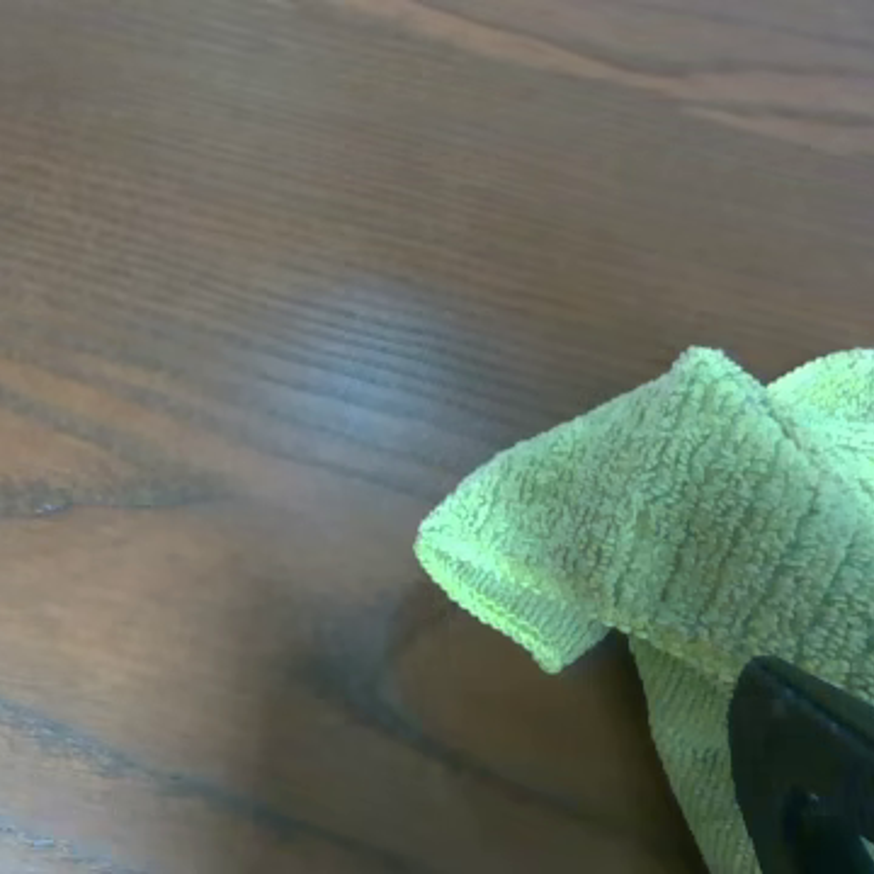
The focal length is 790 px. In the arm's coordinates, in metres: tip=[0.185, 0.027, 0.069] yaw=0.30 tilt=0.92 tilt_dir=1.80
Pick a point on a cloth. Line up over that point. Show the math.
Cloth: at (848, 520)
Going straight down, the gripper lands at: (299, 776)
Gap right in the image ~ 0.081 m
Gap up in the image ~ 0.032 m
Image right, in the arm's axes = (cos(yaw), sin(yaw)) = (cos(0.30), sin(0.30)) = (0.955, 0.296)
Image up, in the arm's axes = (-sin(yaw), cos(yaw)) = (-0.296, 0.955)
Move = gap right * image right + gap up * image up = 0.081 * (0.955, 0.296) + 0.032 * (-0.296, 0.955) = (0.068, 0.055) m
Target = tip + move = (0.185, 0.027) + (0.068, 0.055) = (0.253, 0.082) m
Distance to move = sqrt(0.068**2 + 0.055**2) = 0.087 m
Already lined up (within 0.02 m)? 0.087 >= 0.02, so no
